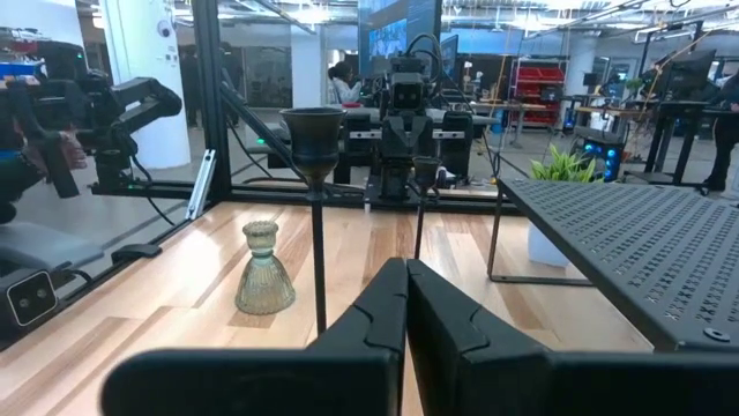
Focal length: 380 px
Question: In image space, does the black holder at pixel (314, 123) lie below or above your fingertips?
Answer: above

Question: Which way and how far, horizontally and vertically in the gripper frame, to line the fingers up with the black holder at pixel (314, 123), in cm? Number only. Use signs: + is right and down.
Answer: -3.7, -3.2

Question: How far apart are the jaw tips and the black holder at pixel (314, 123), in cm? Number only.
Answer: 9.8

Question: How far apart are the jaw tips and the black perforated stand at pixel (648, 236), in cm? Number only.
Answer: 28.1

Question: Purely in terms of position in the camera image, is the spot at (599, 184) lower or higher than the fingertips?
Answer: higher

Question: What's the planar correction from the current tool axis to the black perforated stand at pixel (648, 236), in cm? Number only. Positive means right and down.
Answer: 21.0, 6.7

